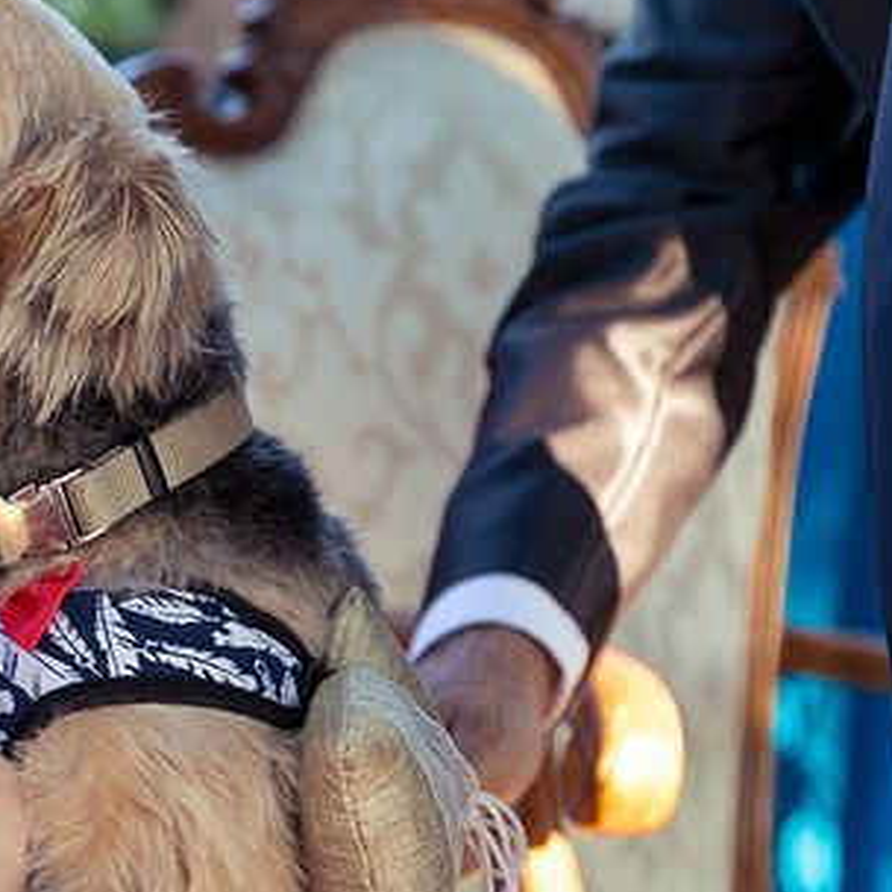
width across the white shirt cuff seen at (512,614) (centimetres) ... 7.2
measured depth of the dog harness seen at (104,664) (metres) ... 1.204
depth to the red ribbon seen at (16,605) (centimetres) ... 122.8
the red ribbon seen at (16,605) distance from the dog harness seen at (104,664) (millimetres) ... 45
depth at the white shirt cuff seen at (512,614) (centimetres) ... 150.7
